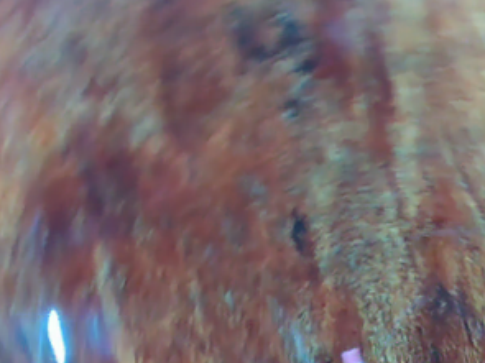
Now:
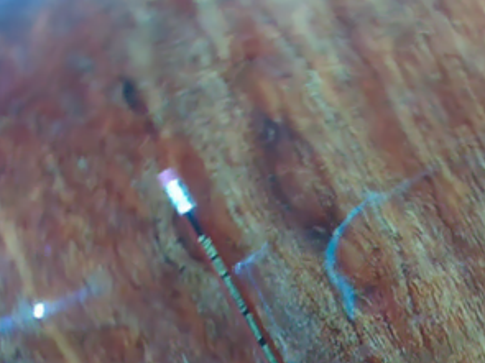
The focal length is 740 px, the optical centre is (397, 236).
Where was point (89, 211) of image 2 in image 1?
[224, 352]
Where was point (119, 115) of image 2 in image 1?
[281, 253]
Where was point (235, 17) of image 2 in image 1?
[433, 176]
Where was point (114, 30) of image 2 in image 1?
[299, 161]
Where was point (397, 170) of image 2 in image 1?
out of view
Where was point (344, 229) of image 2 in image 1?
out of view
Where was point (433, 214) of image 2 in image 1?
out of view
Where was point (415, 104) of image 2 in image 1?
out of view
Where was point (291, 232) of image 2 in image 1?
out of view
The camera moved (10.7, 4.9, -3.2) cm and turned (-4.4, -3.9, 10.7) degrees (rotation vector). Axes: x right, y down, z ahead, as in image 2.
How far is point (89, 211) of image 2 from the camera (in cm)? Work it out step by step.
Same point in image 1: (224, 352)
Lens distortion: small
Corrected for the turn = (224, 352) rotated by (4.4, 3.9, -10.7) degrees = (296, 318)
Disparity in x = 296 - 89 = 207 px
Pixels from centre = 296 - 397 = -101 px
Depth = (focal length · move right - pixels from centre · move ahead) / disparity = (740 · 10.7 - (-101) · (-3.2)) / 207 = (7918 - 323.2) / 207 = 7594.8 / 207 = 36.7 cm
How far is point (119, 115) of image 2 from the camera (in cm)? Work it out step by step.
Same point in image 1: (281, 253)
Lens distortion: small
Corrected for the turn = (281, 253) rotated by (4.4, 3.9, -10.7) degrees = (332, 213)
Disparity in x = 332 - 119 = 213 px
Pixels from centre = 332 - 397 = -65 px
Depth = (focal length · move right - pixels from centre · move ahead) / disparity = (740 · 10.7 - (-65) · (-3.2)) / 213 = (7918 - 208) / 213 = 7710 / 213 = 36.2 cm
